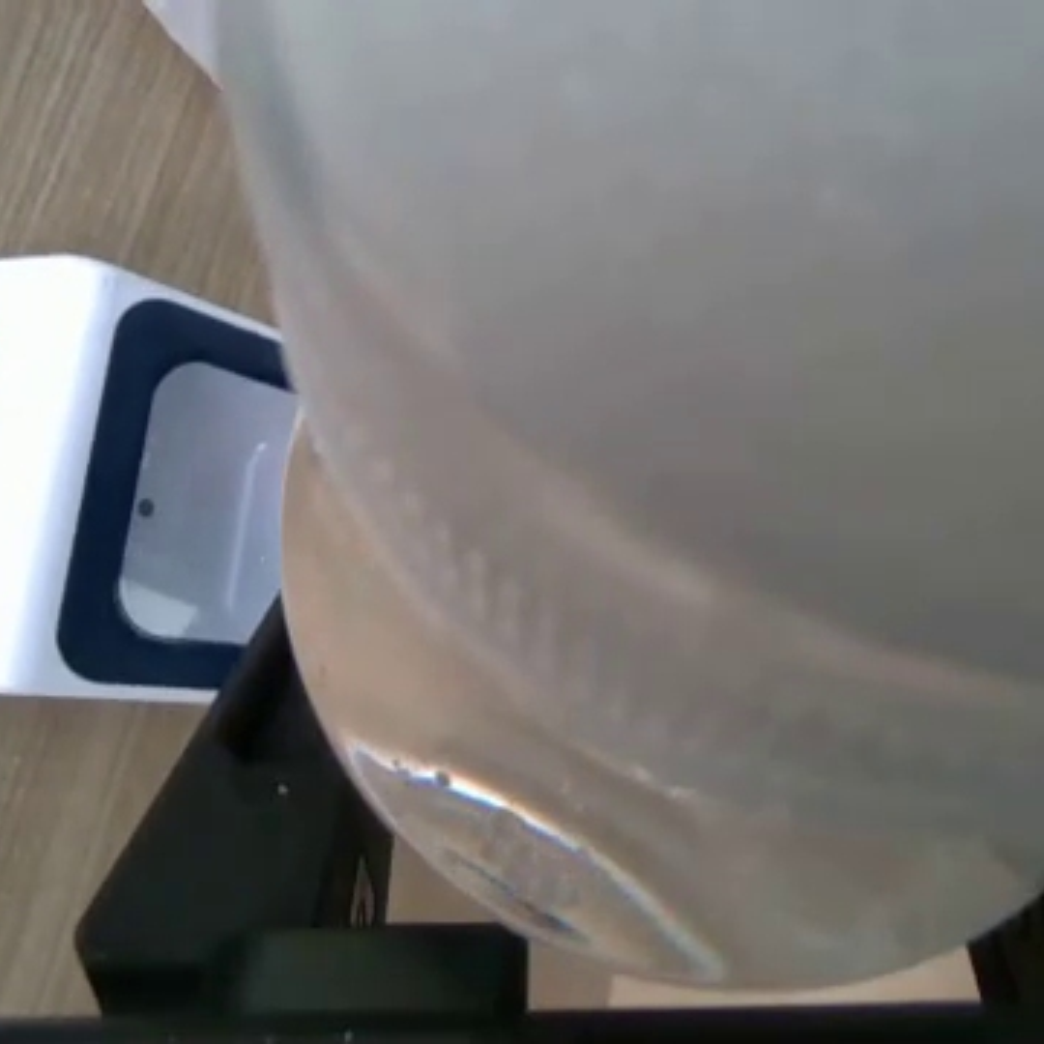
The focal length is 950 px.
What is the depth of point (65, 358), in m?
0.184
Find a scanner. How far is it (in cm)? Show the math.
Location: (65, 494)
Opposite edges: (46, 693), (130, 273)
Size in pixels = √((130 − 46)² + (693 − 273)²) = 428 px
True size ≈ 8.7 cm
Distance from the camera = focal length × true size ÷ size in pixels = 950 × 8.7 ÷ 428 = 19.3 cm
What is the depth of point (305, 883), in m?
0.073
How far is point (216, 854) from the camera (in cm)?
7.5
